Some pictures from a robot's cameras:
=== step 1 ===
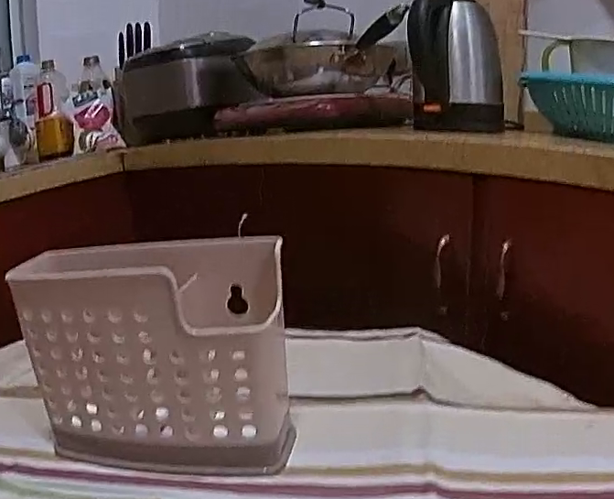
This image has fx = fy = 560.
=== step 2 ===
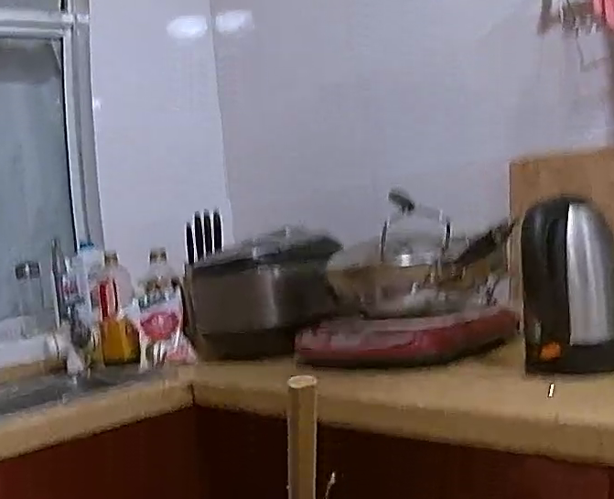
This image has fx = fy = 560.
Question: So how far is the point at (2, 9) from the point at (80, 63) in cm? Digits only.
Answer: 32.6

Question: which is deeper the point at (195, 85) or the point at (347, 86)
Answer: point at (195, 85)

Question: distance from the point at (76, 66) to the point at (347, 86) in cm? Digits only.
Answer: 83.6

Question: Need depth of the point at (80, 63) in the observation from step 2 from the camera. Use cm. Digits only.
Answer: 156.3

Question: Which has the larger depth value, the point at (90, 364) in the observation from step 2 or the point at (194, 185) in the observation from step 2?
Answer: point at (194, 185) in the observation from step 2

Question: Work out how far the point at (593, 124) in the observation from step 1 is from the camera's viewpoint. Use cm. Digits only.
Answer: 82.4

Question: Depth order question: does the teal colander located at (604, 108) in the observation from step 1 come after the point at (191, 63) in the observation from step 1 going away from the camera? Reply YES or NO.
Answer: NO

